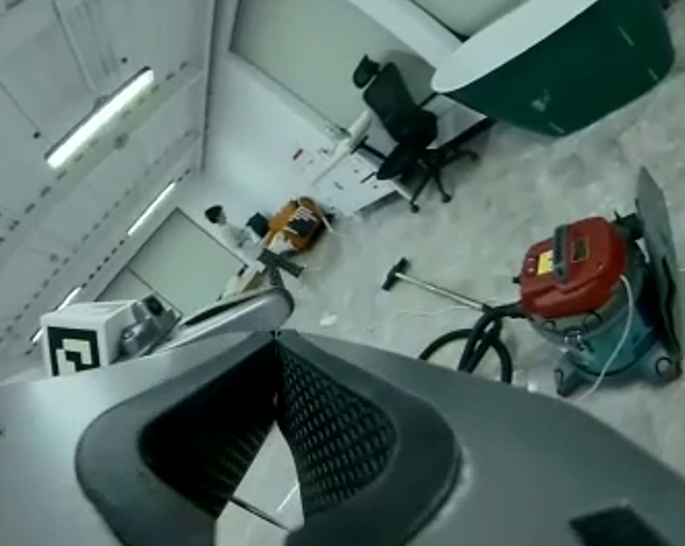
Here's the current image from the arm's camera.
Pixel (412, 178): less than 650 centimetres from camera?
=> Yes
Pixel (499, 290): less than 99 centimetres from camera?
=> No
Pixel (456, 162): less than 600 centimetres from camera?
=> Yes
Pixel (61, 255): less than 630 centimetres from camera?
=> Yes
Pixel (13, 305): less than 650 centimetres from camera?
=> Yes
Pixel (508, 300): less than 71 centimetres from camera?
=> No
